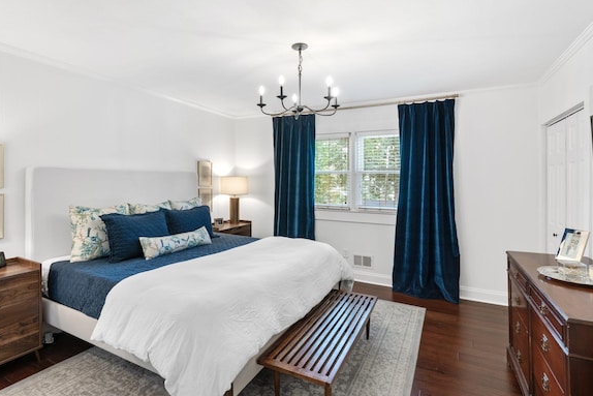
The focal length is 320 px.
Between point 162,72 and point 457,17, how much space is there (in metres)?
2.62

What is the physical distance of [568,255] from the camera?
6.59 feet

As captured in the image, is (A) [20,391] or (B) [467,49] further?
(B) [467,49]

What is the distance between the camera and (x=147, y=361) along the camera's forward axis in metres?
1.84

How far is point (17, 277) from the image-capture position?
2302 millimetres

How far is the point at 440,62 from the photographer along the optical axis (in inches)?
115

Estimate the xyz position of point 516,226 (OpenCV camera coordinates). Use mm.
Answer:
(2474, 325, 3680)

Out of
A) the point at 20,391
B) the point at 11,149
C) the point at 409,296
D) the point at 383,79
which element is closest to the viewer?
the point at 20,391

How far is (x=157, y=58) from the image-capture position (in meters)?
2.78

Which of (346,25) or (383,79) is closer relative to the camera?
(346,25)

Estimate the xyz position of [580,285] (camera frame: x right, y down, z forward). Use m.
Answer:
(1.50, 0.46, 1.74)

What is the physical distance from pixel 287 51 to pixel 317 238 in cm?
280

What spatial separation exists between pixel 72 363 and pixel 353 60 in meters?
3.38

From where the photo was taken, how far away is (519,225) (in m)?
3.67

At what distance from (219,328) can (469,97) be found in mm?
3732

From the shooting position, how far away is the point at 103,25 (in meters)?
2.19

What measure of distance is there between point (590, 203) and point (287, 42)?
2.54 m

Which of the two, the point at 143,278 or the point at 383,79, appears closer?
the point at 143,278

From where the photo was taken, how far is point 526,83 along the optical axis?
139 inches

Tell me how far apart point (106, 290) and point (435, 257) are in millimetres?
3461

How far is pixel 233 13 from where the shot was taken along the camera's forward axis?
2.05m

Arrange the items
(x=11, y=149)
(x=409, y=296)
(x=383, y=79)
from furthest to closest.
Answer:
(x=409, y=296), (x=383, y=79), (x=11, y=149)

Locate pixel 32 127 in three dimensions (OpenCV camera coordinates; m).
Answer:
(-2.34, -0.62, 2.75)
